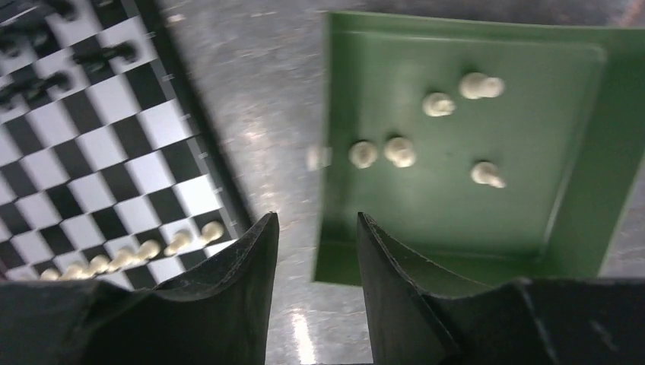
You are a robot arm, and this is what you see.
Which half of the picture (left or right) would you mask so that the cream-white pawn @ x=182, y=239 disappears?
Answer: left
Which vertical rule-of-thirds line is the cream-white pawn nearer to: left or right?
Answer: left
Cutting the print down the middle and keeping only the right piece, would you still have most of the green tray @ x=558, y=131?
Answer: yes
